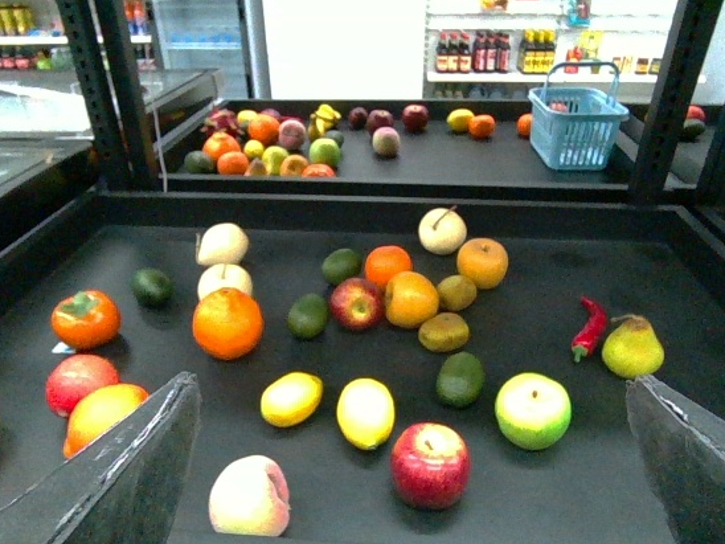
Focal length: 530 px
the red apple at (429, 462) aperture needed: 79 mm.
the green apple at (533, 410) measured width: 83 mm.
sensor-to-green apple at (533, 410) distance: 581 mm.
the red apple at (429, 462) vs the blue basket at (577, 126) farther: The blue basket.
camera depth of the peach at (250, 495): 483 mm.
